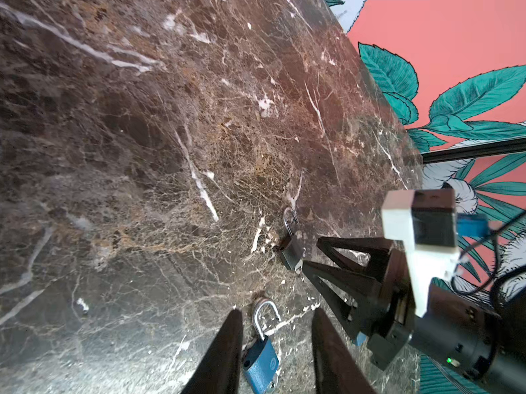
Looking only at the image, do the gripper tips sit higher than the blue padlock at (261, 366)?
Yes.
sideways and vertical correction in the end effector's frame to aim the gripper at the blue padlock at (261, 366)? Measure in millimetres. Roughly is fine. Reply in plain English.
In gripper coordinates, pointing the fingers straight at the blue padlock at (261, 366) calls for a shift of 11mm to the left and 161mm down.
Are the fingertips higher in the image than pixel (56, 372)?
Yes.
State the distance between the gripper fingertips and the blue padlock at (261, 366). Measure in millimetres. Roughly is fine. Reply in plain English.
Measured at the fingertips, my distance to the blue padlock at (261, 366) is 175mm.
